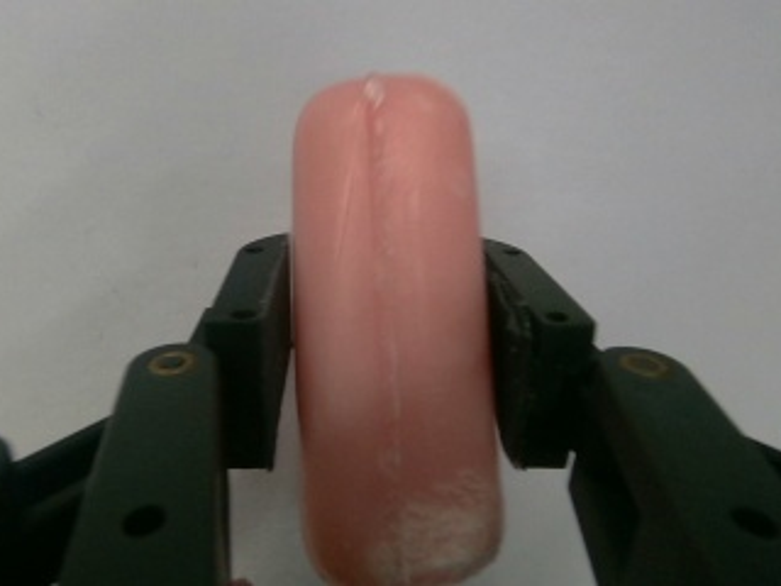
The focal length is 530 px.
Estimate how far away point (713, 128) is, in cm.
14.8
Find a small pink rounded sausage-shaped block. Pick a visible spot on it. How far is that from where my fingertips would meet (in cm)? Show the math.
Where the fingertips would meet: at (367, 270), depth ≈ 10.8 cm
Small pink rounded sausage-shaped block: at (403, 501), depth ≈ 7.4 cm
Forward = object depth - fingertip depth = 7.4 - 10.8 = -3.4 cm
Right of the fingertips ≈ 0.4 cm
Down from the fingertips ≈ 3.4 cm
Total distance = sqrt(forward^2 + right^2 + down^2) = sqrt((-3.4)^2 + 0.4^2 + 3.4^2) = 4.8 cm
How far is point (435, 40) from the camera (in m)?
0.148
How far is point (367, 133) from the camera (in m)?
0.082
